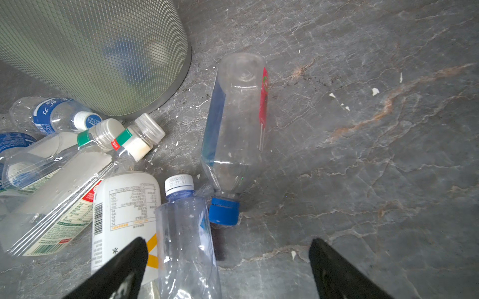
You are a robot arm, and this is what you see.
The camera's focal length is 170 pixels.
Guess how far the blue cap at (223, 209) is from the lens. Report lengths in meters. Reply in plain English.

The estimated depth of the blue cap at (223, 209) from the camera is 0.162 meters.

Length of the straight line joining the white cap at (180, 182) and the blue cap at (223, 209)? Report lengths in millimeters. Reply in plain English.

The 3D distance between the white cap at (180, 182) and the blue cap at (223, 209) comes to 58 millimeters.

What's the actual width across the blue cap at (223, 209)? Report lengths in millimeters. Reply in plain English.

Width-wise, the blue cap at (223, 209) comes in at 29 millimeters.

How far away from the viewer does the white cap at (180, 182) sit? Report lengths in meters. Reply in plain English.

The white cap at (180, 182) sits 0.187 meters from the camera.

